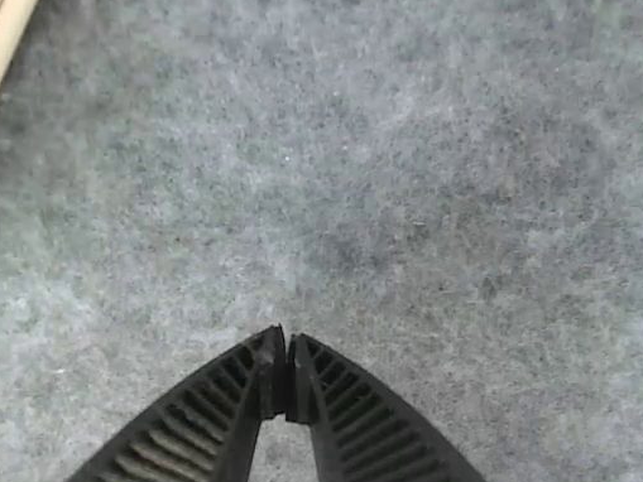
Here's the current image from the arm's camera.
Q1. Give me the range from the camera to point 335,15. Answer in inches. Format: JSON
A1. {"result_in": 5.7}

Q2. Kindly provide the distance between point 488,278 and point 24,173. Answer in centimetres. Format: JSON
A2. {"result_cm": 12.1}

